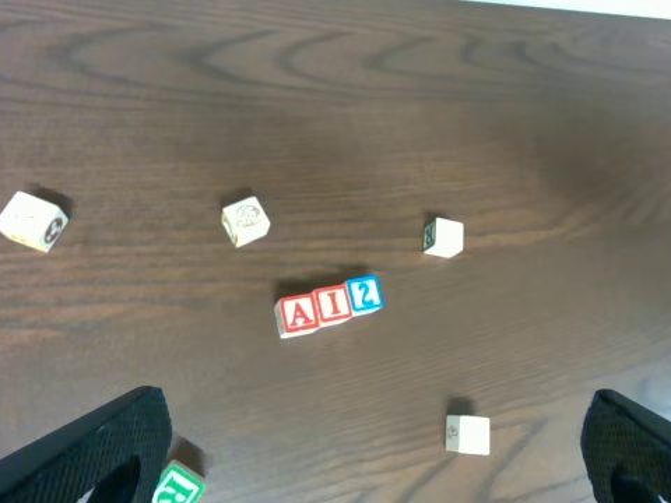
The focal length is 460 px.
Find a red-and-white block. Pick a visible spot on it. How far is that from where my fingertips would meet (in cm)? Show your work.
Where the fingertips would meet: pixel (368, 413), depth ≈ 9.5 cm
Red-and-white block: pixel (295, 308), depth ≈ 37.6 cm
Forward = object depth - fingertip depth = 37.6 - 9.5 = 28.1 cm
Right of the fingertips ≈ -6.3 cm
Down from the fingertips ≈ 1.2 cm
Total distance = √(forward² + right² + down²) = √(28.1² + (-6.3)² + 1.2²) = 28.8 cm
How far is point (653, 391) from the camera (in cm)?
52.1
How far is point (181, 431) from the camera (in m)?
0.347
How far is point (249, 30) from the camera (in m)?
0.478
